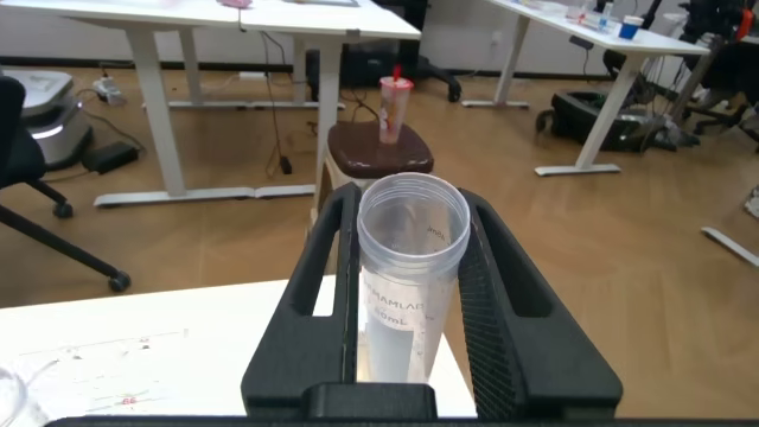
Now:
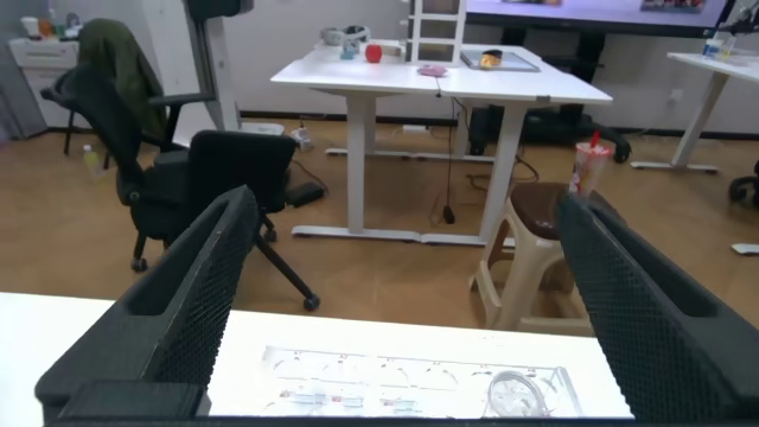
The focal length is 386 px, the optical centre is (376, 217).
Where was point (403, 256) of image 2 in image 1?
[235, 215]
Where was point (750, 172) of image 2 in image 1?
[549, 106]
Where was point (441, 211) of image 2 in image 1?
[278, 162]
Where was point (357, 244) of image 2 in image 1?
[180, 208]
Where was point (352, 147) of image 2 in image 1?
[149, 95]
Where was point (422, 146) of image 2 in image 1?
[261, 94]
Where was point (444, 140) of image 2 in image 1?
[285, 87]
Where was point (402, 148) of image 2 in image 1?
[238, 98]
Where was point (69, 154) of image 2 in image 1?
out of view
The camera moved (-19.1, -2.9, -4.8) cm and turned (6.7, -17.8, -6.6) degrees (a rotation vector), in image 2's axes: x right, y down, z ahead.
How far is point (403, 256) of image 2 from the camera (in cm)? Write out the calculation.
Same point in image 1: (235, 215)
Lens distortion: small
With the camera's turn undone = (235, 215) rotated by (-6.7, 17.8, 6.6) degrees = (359, 251)
Disparity in x = 359 − 403 = -44 px
Pixels from centre = 359 − 376 = -17 px
Depth = (focal length × move right − pixels from centre × move ahead) ÷ disparity = (386 × (-19.1) − (-17) × (-4.8)) ÷ (-44) = (-7372.6 − 81.6) ÷ (-44) = -7454.2 ÷ (-44) = 169.4 cm
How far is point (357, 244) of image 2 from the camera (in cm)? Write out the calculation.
Same point in image 1: (180, 208)
Lens distortion: small
With the camera's turn undone = (180, 208) rotated by (-6.7, 17.8, 6.6) degrees = (313, 238)
Disparity in x = 313 − 357 = -44 px
Pixels from centre = 313 − 376 = -63 px
Depth = (focal length × move right − pixels from centre × move ahead) ÷ disparity = (386 × (-19.1) − (-63) × (-4.8)) ÷ (-44) = (-7372.6 − 302.4) ÷ (-44) = -7675 ÷ (-44) = 174.4 cm
